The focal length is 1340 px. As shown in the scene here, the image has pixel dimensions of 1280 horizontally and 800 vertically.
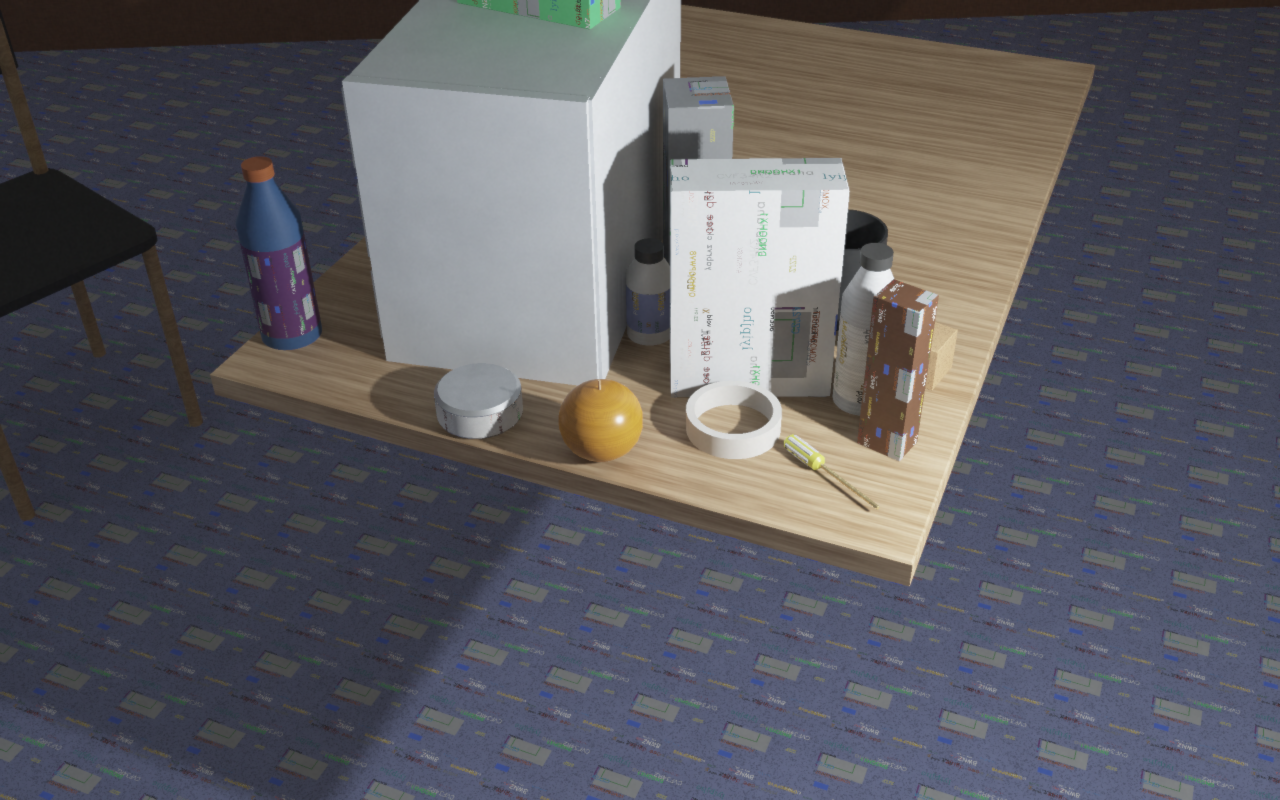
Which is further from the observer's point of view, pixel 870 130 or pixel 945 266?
pixel 870 130

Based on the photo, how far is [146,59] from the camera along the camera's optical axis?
14.108 ft

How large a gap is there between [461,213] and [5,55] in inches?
68.51

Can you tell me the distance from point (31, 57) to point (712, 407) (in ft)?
12.44

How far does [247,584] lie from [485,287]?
1.33m

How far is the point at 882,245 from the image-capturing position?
1240 mm

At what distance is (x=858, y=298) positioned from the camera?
4.083 ft

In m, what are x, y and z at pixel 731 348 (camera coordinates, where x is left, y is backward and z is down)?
(-0.089, -1.304, -0.050)

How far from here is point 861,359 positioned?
1.27 metres

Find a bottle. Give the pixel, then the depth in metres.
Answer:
[276, 260], 1.349 metres

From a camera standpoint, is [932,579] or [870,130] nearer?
[870,130]

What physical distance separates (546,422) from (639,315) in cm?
16.4

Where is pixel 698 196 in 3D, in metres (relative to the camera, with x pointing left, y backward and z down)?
(-0.053, -1.202, -0.183)

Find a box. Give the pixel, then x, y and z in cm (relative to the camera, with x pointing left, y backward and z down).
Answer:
(755, 272), at (-10.8, -125.1, -11.9)

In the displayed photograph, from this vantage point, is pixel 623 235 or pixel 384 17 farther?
pixel 384 17

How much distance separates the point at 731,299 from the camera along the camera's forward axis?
1.27 m

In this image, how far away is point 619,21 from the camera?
131.0cm

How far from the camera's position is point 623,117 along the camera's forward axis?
4.264 ft

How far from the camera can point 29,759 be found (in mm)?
2132
